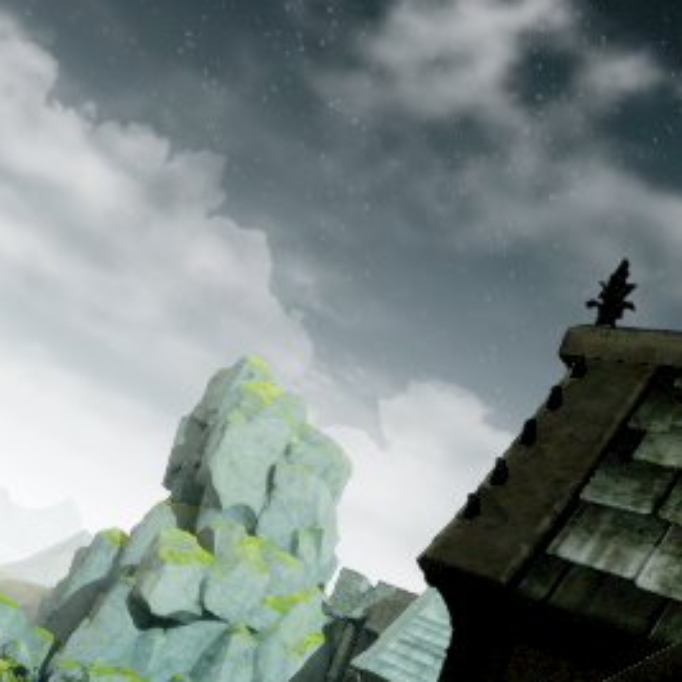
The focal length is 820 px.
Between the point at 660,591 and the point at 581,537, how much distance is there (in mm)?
744

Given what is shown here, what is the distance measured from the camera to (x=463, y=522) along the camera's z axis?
7362 mm

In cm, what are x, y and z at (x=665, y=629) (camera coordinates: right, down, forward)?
(212, 200, 616)

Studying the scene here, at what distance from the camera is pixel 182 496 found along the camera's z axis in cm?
4417

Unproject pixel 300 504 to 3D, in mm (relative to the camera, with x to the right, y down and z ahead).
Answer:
(-2481, 8462, 42047)

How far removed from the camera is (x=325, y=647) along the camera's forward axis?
38.9 m

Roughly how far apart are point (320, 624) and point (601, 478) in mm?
34934

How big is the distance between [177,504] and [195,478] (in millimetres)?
1960

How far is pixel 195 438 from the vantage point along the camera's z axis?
51359 millimetres

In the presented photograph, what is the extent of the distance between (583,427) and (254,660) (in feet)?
106

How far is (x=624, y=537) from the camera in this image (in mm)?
6965

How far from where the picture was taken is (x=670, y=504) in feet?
23.5

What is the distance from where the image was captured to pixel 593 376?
872cm

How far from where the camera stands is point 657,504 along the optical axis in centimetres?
718

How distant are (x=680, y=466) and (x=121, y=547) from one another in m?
39.6

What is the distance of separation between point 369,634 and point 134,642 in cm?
1101

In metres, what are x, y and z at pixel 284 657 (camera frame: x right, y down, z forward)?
(-2.85, 14.30, 36.75)

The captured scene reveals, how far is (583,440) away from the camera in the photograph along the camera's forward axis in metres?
7.94
